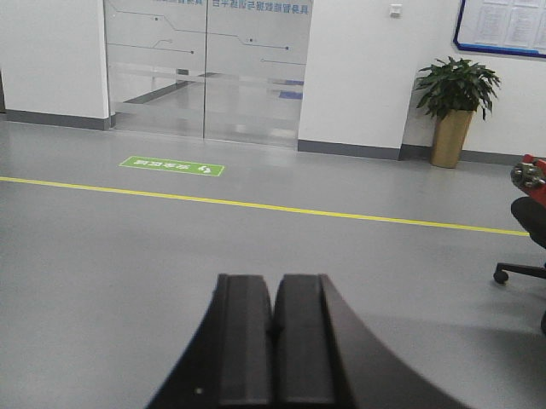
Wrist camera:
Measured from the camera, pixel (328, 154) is 3.93 m away.
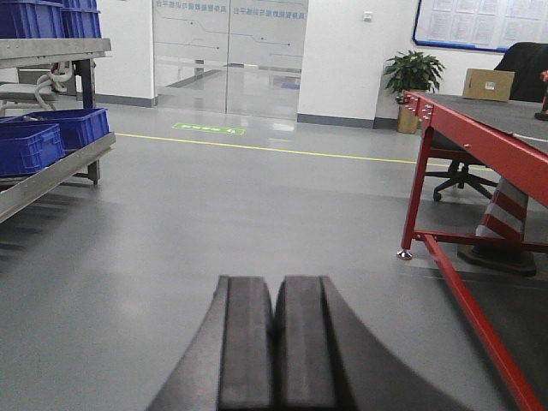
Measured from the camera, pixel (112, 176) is 2.92 m away.
